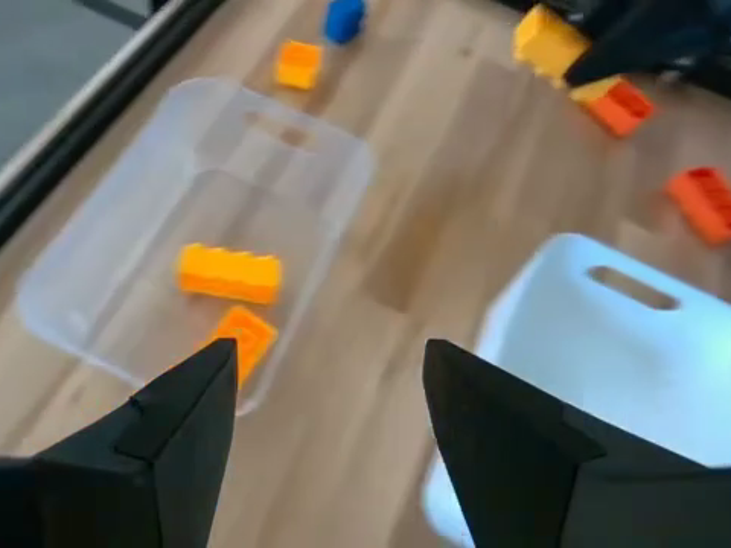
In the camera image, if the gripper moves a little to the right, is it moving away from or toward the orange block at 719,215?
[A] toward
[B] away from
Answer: A
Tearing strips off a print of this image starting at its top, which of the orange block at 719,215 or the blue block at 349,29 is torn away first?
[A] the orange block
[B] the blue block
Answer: B
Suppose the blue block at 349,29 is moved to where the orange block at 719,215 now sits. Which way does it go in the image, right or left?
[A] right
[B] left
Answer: A
